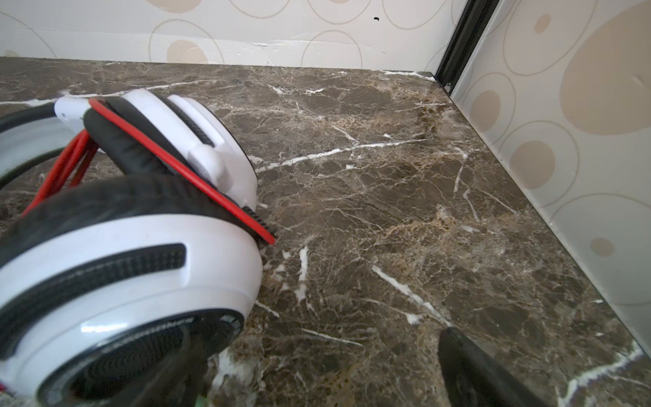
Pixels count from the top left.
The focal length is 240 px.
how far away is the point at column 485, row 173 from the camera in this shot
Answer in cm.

26.0 cm

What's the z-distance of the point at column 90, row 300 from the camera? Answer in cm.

6.8 cm

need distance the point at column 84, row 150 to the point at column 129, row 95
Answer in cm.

3.5 cm

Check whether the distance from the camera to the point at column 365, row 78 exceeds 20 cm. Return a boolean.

true

